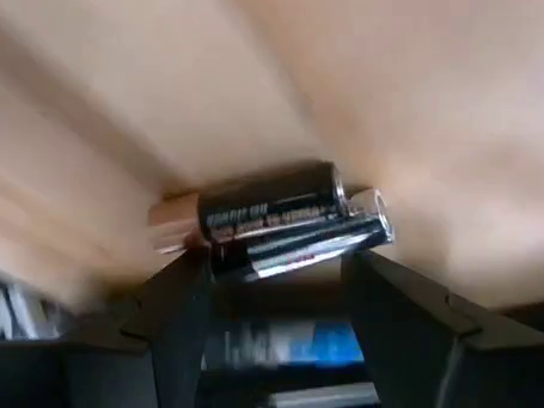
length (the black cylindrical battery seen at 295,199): 3.5 cm
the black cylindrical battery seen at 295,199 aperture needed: 1.3 cm
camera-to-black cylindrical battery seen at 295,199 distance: 9.0 cm
